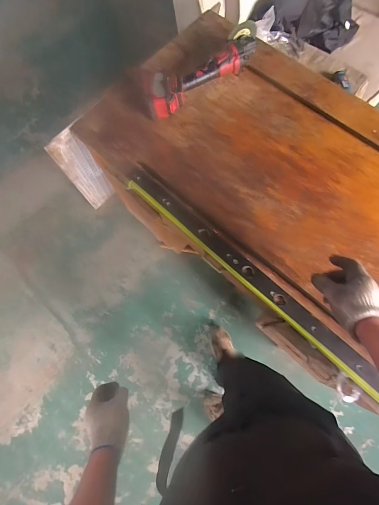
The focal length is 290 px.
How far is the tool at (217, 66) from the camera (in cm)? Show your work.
Opposite edges: (148, 103), (256, 40)
True size across the line of sight ≈ 37.2 cm
Size in pixels = √((256 - 148)² + (103 - 40)²) = 125 px
Distance = focal length × true size / size in pixels = 290 × 37.2 / 125 = 86.3 cm
